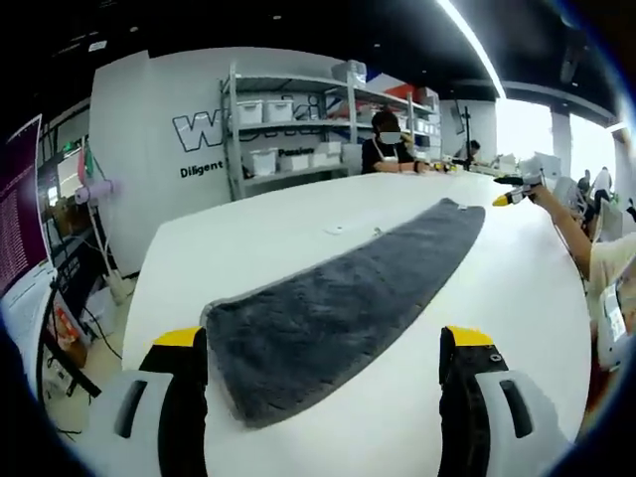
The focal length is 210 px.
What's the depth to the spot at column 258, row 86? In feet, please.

approximately 6.4 ft

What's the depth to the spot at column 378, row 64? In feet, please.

approximately 9.6 ft

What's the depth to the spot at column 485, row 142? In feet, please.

approximately 12.9 ft

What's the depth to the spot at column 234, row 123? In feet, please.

approximately 5.3 ft

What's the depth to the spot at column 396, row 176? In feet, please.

approximately 4.0 ft

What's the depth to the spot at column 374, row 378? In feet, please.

approximately 0.5 ft

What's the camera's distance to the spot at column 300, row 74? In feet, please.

approximately 7.8 ft

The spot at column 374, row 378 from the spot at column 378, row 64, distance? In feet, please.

approximately 15.0 ft

